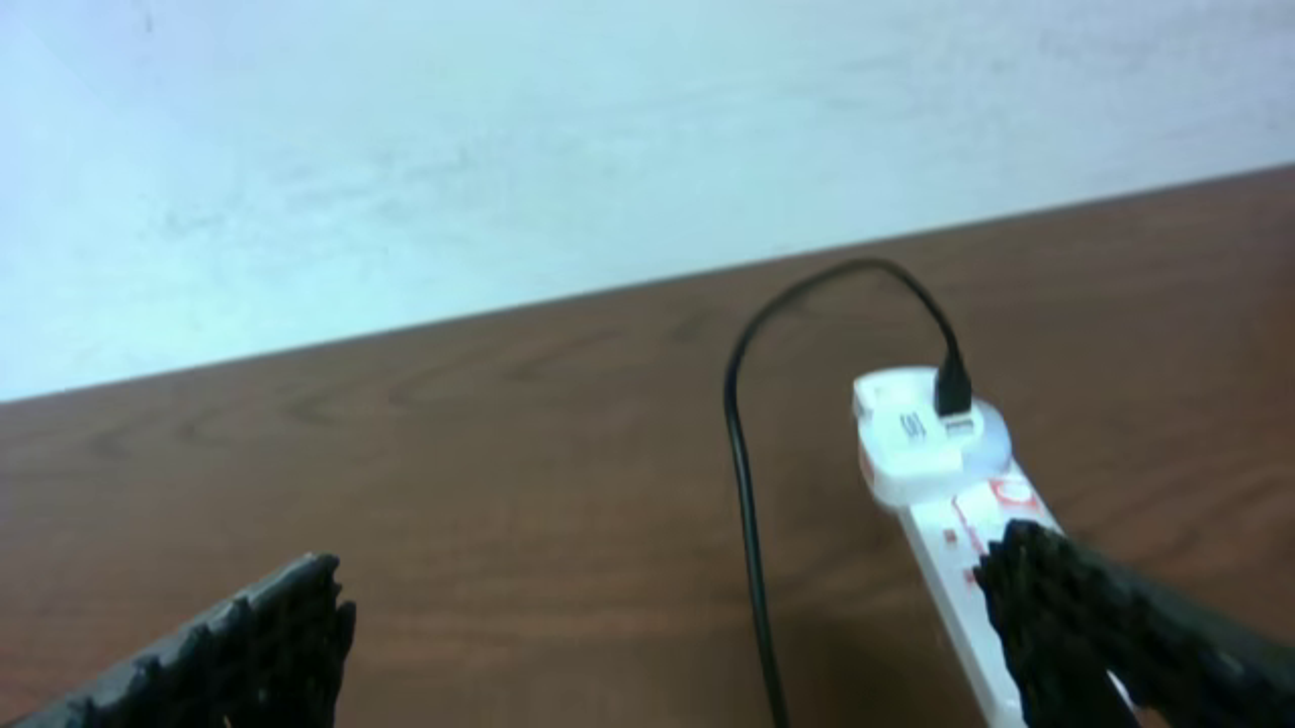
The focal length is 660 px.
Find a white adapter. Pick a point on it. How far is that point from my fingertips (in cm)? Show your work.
Where the fingertips would meet: pixel (640, 602), depth ≈ 9.5 cm
White adapter: pixel (945, 478), depth ≈ 31.5 cm
Forward = object depth − fingertip depth = 31.5 − 9.5 = 22.0 cm
Right of the fingertips ≈ 14.7 cm
Down from the fingertips ≈ 2.2 cm
Total distance = √(forward² + right² + down²) = √(22.0² + 14.7² + 2.2²) = 26.6 cm
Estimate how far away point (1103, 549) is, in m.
0.316
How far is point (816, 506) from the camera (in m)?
0.371
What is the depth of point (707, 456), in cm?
42.0
